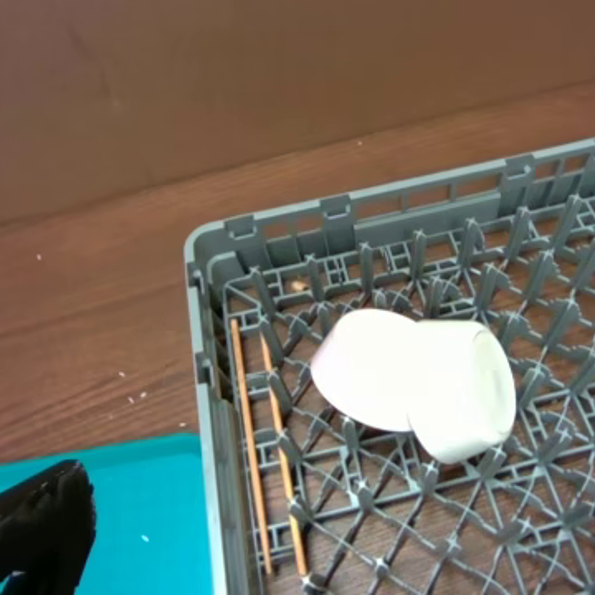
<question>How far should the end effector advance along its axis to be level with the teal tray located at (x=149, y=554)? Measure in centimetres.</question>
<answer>Roughly 25.4 cm.</answer>
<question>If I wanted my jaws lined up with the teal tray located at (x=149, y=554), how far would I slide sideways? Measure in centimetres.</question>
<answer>Around 17.2 cm left.</answer>
